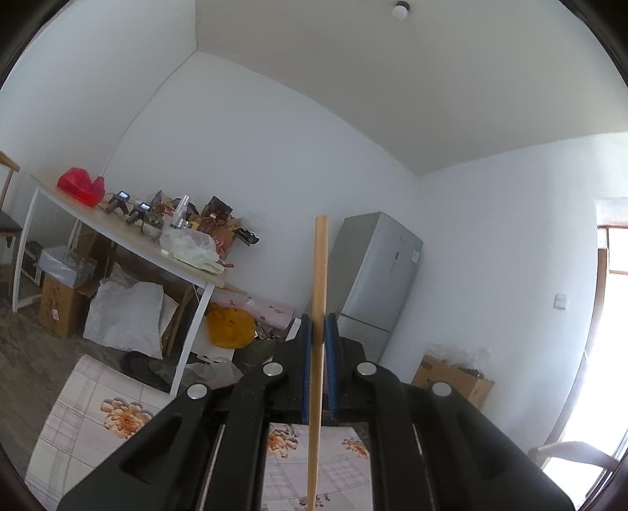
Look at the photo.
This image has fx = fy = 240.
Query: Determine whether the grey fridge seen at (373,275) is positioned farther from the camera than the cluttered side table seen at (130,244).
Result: Yes.
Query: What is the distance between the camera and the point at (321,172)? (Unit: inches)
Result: About 89.2 inches from the camera.
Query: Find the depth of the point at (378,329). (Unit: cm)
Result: 191.1 centimetres or so.
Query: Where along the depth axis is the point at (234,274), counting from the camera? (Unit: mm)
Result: Roughly 2017 millimetres from the viewpoint.
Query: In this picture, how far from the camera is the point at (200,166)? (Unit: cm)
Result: The camera is 184.8 centimetres from the point at (200,166).
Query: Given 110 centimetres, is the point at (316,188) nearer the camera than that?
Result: No.
